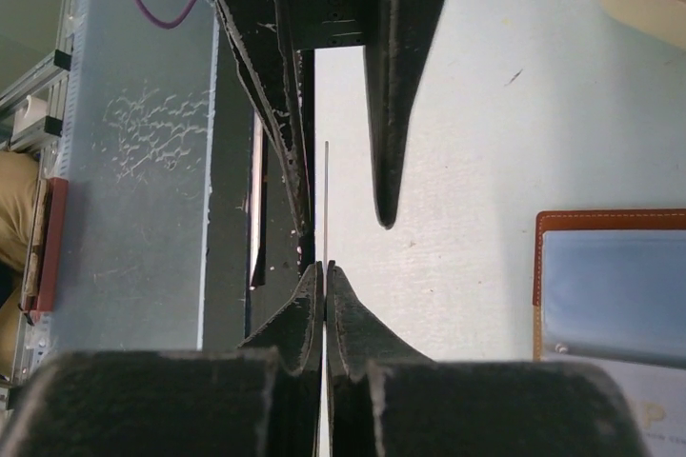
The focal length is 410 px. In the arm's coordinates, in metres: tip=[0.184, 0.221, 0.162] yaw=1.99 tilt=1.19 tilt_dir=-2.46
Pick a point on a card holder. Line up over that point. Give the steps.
Card holder: at (633, 266)
Spot straight below the gripper: (453, 295)
Error right in the image ~ 0.101 m
Error up in the image ~ 0.011 m
Image right, in the arm's axes = (cos(yaw), sin(yaw)) = (cos(1.99), sin(1.99)) = (-0.407, 0.913)
Image up, in the arm's axes = (-sin(yaw), cos(yaw)) = (-0.913, -0.407)
Move = error right * image right + error up * image up = 0.101 * (-0.407, 0.913) + 0.011 * (-0.913, -0.407) = (-0.051, 0.088) m
New position = tip + move = (0.184, 0.221) + (-0.051, 0.088) = (0.133, 0.309) m
Distance to move = sqrt((-0.051)**2 + 0.088**2) = 0.102 m
Lined up already (within 0.02 m)? 0.102 >= 0.02, so no
